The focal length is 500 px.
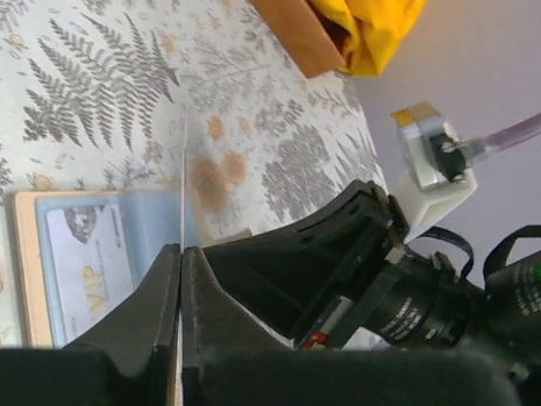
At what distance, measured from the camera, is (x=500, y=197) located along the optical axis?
0.720 metres

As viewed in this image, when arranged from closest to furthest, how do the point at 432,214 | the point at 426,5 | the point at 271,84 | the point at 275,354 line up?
the point at 275,354
the point at 432,214
the point at 271,84
the point at 426,5

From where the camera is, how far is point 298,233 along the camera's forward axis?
0.319 meters

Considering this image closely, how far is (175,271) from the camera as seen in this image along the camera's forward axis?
11.6 centimetres

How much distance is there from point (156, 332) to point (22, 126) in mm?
243

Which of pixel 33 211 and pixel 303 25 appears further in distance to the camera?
pixel 303 25

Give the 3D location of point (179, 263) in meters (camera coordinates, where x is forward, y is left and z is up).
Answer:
(0.122, 0.023, -0.015)

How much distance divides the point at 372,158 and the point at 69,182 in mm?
492

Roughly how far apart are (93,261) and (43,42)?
0.472 feet

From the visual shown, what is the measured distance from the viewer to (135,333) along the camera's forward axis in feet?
0.261

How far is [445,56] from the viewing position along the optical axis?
2.275 ft

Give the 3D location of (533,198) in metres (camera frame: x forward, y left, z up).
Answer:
(0.700, -0.332, 0.007)

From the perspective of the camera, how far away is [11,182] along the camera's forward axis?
264 millimetres

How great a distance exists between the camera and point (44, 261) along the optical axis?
0.265 meters

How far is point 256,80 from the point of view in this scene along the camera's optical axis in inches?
19.85

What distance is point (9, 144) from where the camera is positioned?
26.8 cm

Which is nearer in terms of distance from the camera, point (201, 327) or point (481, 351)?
point (201, 327)

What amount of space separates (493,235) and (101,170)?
59.4 cm

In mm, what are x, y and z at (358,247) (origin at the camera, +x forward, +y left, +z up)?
(297, -49, -25)

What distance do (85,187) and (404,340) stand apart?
217 millimetres

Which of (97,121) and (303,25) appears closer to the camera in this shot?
(97,121)

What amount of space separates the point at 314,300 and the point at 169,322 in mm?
234

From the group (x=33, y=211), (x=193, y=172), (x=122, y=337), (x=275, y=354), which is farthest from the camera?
(x=193, y=172)
